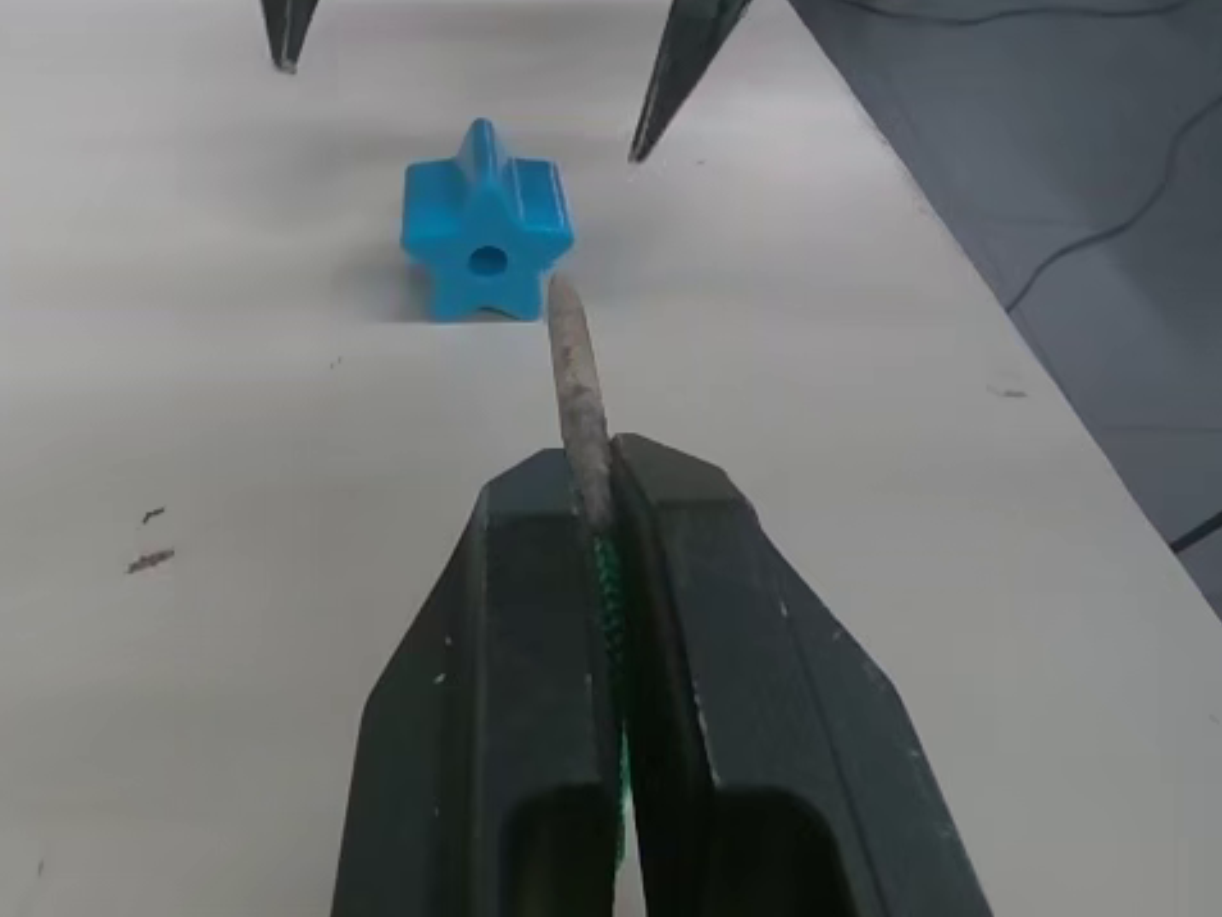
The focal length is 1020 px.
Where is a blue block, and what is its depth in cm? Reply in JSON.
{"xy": [480, 236], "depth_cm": 19.4}
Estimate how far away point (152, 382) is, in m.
0.192
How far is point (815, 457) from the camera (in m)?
0.180
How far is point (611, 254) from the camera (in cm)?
22.6
